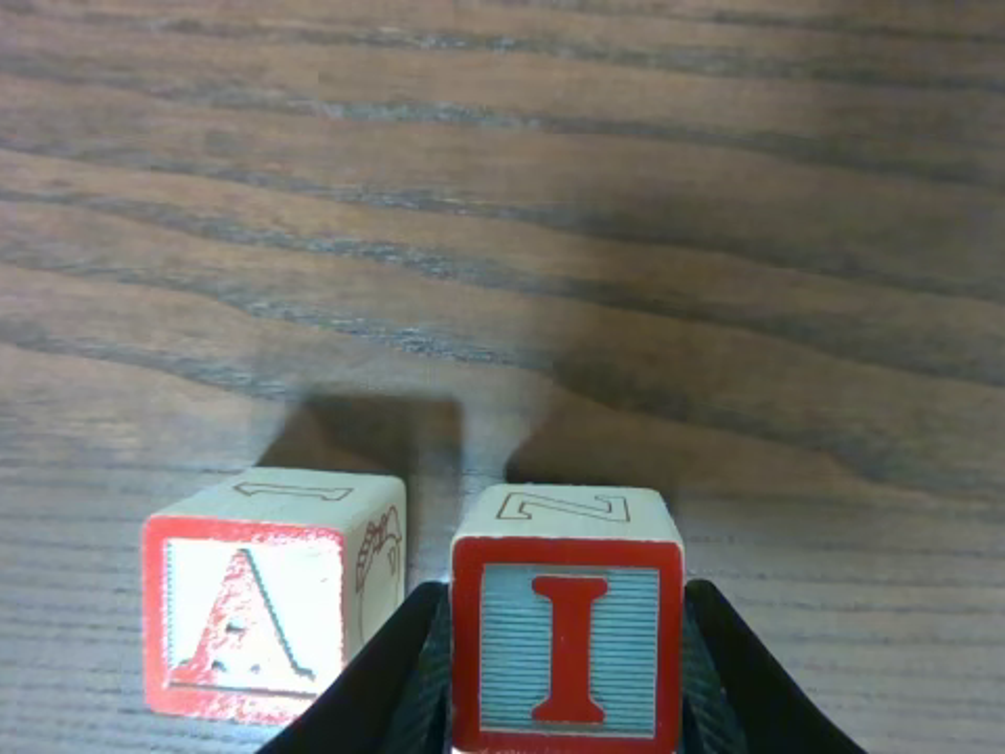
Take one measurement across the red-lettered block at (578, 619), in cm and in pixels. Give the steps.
Physical size ~ 2.8 cm
Edges: (453, 619), (681, 619)
Size in pixels = 681 - 453 = 228 px
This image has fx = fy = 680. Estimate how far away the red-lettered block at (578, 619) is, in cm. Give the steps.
Distance from the camera = focal length * physical size / size in pixels = 680 * 2.8 / 228 = 8.4 cm
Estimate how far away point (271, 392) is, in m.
0.12
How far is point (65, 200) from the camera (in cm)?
12.2
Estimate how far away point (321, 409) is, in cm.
12.3
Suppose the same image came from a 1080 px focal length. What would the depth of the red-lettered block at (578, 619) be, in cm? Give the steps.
Distance from the camera = focal length * physical size / size in pixels = 1080 * 2.8 / 228 = 13.3 cm
